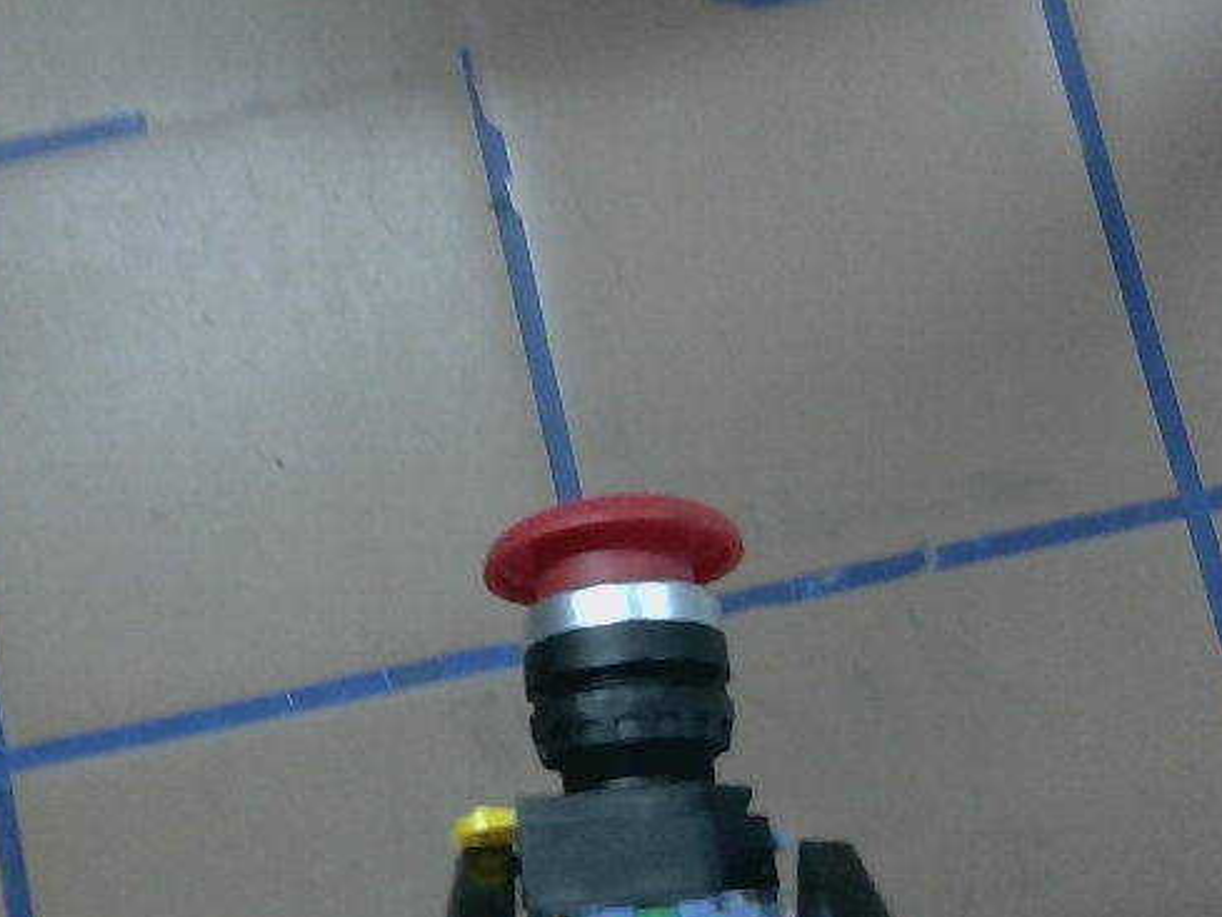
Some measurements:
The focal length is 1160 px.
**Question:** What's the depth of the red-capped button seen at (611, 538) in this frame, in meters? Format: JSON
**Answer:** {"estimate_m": 0.165}

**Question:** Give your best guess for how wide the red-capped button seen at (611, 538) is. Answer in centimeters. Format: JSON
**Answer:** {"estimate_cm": 1.2}

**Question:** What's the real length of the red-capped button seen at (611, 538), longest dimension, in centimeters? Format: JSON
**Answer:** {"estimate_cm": 3.7}

